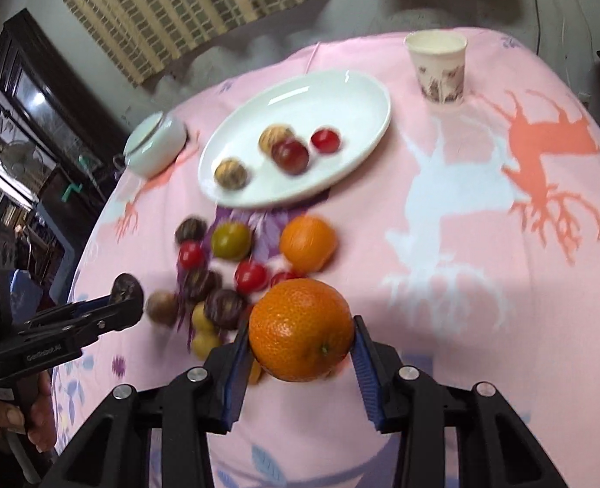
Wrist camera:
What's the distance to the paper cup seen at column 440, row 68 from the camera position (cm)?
20.6 cm.
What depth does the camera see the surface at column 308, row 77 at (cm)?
35.2 cm.
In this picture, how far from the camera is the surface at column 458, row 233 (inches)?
7.3 in.
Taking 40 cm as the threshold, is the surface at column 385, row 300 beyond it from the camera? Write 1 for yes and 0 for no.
0
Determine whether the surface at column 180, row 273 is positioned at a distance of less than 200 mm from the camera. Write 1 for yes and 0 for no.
0
